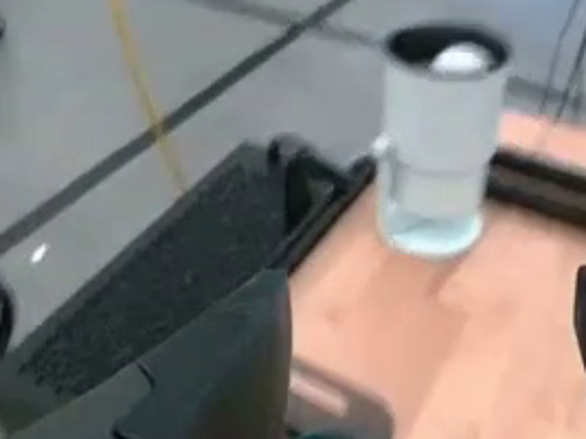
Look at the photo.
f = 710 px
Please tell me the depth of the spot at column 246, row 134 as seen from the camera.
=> 2.3 m
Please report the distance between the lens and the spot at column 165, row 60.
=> 2.7 m
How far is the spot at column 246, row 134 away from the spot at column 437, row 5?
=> 1.3 m
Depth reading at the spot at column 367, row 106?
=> 2.4 m
